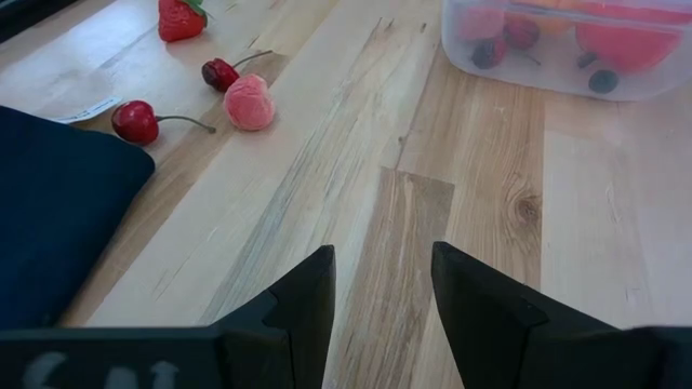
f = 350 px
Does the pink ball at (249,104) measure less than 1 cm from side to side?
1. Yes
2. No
2
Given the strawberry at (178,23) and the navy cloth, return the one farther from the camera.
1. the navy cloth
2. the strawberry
2
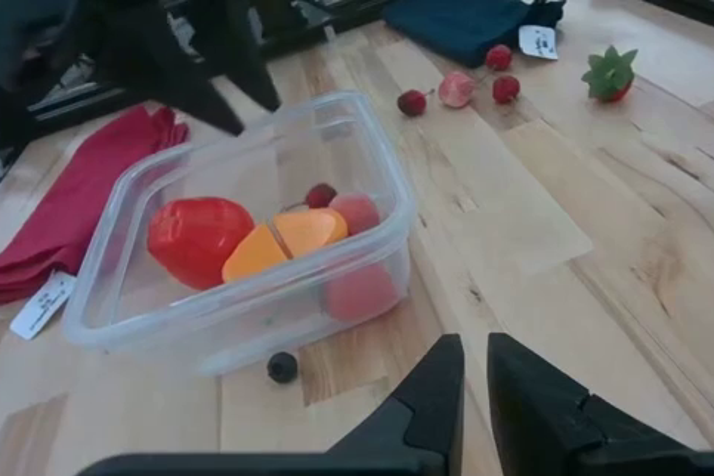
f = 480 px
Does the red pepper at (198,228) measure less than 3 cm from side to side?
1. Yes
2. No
2
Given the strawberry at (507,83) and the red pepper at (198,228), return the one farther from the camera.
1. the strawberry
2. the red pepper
1
